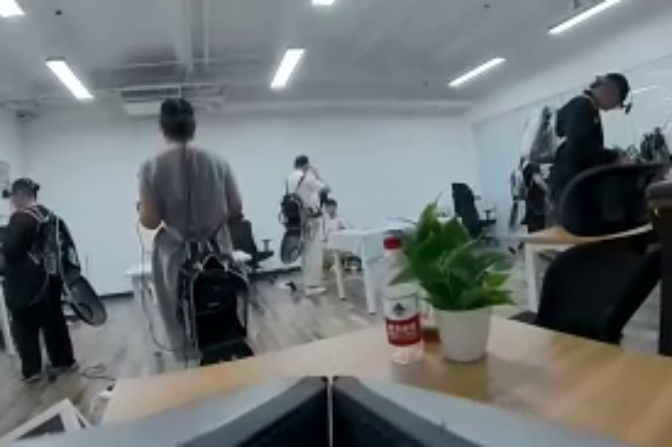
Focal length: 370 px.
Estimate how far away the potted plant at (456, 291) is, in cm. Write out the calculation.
Actual span ≈ 18.5 cm
Edges: (403, 249), (489, 318)
Span in the image = sqrt((489 - 403)^2 + (318 - 249)^2) = 110 px
Depth = focal length * actual span / span in the image = 370 * 18.5 / 110 = 62.2 cm
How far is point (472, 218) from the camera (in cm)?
615.8
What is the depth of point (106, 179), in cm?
512.8
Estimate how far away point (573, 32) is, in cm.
486.1
